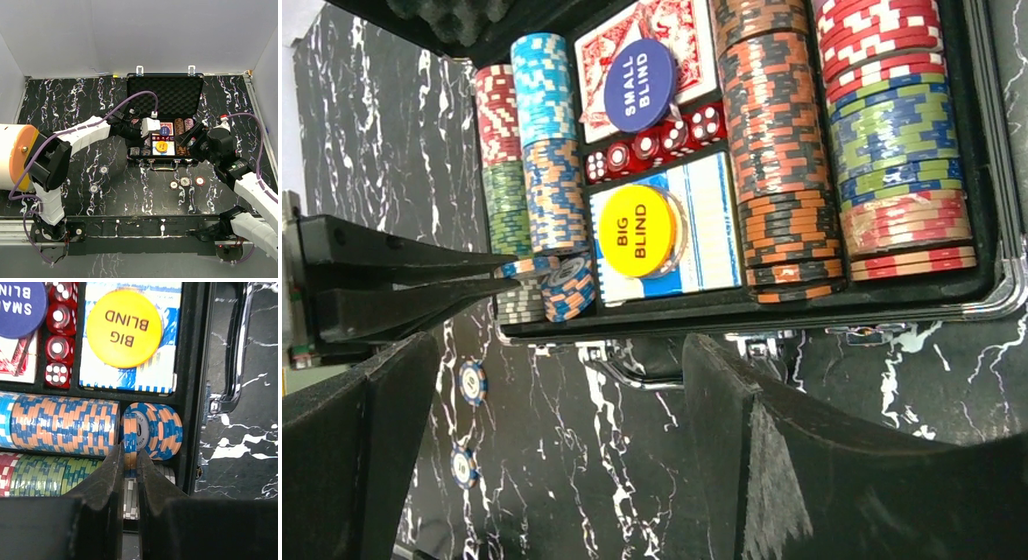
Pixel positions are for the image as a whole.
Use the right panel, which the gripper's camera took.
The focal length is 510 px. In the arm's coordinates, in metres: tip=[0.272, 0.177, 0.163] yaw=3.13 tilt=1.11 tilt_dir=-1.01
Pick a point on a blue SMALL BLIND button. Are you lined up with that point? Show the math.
Blue SMALL BLIND button: at (641, 86)
Spot straight below the gripper: (749, 318)
Gap right in the image: about -0.057 m
Gap up in the image: about 0.117 m
Image right, in the arm's axes = (cos(yaw), sin(yaw)) = (cos(3.13), sin(3.13)) = (-1.000, 0.012)
Image up, in the arm's axes = (-sin(yaw), cos(yaw)) = (-0.012, -1.000)
Move = gap right * image right + gap up * image up = -0.057 * (-1.000, 0.012) + 0.117 * (-0.012, -1.000) = (0.056, -0.118) m
Goal = tip + move = (0.272, 0.177) + (0.056, -0.118) = (0.328, 0.059) m
Length of the move = sqrt(0.056^2 + (-0.118)^2) = 0.131 m
Lined up (within 0.02 m)? 0.131 >= 0.02, so no
